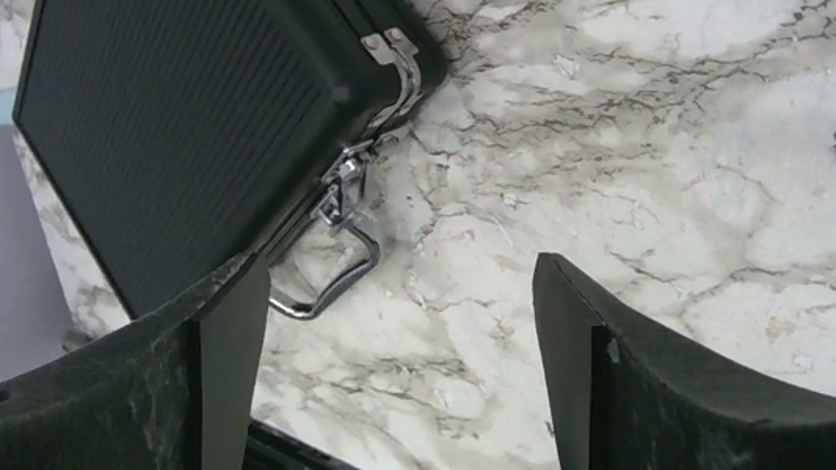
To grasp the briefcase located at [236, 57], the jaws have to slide left.
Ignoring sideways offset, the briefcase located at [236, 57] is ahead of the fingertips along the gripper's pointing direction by 14.6 centimeters.
